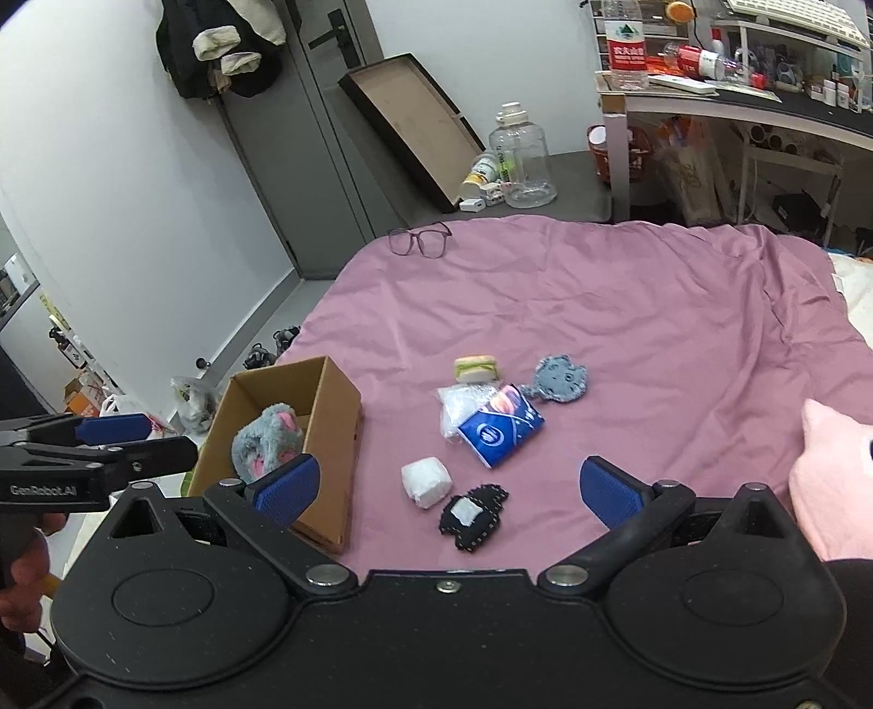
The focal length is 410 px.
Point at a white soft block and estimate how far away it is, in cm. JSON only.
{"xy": [427, 481], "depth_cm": 37.8}
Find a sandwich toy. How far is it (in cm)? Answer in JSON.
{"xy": [479, 368], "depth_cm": 45.0}
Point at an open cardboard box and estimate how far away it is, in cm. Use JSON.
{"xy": [333, 415], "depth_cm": 42.1}
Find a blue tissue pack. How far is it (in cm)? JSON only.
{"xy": [501, 427], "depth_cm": 39.1}
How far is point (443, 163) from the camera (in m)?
0.922
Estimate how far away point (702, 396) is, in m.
0.369
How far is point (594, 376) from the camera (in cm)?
43.2
